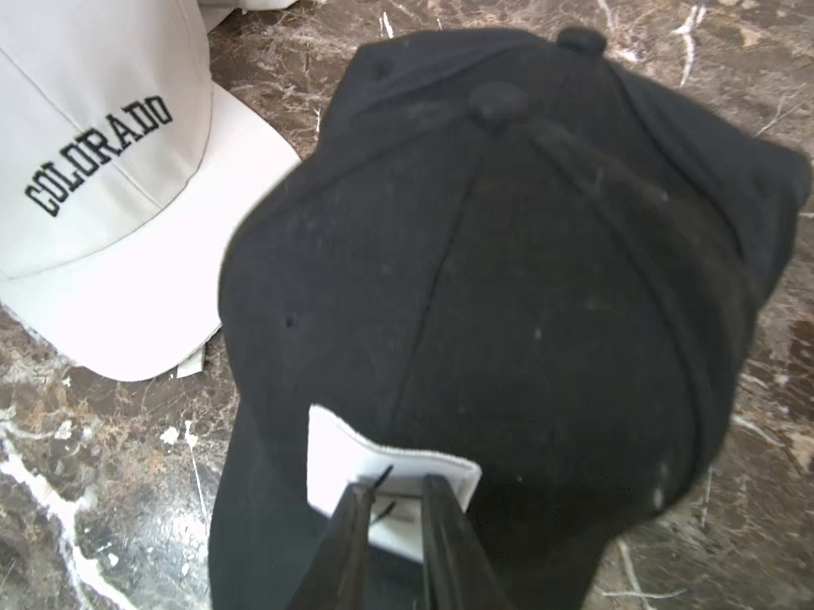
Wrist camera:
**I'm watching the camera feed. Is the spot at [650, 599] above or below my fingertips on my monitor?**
below

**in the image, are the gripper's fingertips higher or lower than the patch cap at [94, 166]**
lower

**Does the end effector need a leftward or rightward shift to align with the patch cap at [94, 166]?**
left

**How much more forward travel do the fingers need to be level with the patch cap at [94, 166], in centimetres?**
11.6

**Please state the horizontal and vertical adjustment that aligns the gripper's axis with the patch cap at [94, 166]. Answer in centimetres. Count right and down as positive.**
(-15.2, -6.9)

